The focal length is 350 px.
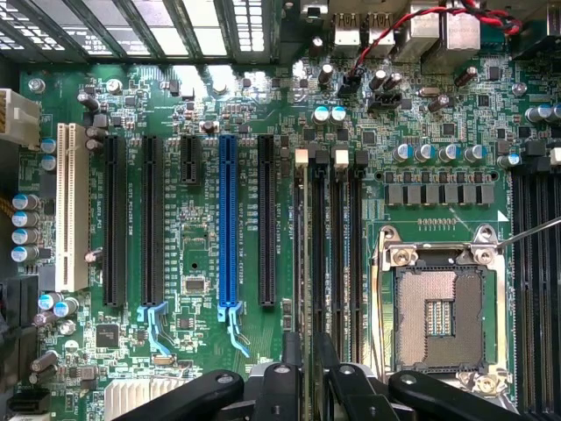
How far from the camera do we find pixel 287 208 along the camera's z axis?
0.192 meters

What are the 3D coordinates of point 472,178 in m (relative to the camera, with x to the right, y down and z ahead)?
(0.109, -0.021, 0.195)

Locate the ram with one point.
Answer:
(304,263)

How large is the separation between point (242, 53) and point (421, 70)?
0.333 ft

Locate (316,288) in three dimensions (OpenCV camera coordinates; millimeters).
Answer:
(20, 41, 189)

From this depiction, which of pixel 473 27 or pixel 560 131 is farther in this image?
pixel 560 131

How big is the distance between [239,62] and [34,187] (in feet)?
0.434

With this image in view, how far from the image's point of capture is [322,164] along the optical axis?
0.577ft

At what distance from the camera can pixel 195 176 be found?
0.595ft

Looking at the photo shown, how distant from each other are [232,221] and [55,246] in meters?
0.099

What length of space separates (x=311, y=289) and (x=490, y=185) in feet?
0.376

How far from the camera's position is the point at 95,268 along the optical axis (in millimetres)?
188

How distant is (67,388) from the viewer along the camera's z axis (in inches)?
7.30

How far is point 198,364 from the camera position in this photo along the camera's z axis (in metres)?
0.188

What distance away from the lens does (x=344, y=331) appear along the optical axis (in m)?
0.189

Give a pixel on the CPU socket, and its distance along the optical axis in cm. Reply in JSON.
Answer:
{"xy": [439, 315], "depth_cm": 19.1}

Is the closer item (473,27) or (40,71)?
(473,27)

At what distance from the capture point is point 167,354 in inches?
7.03
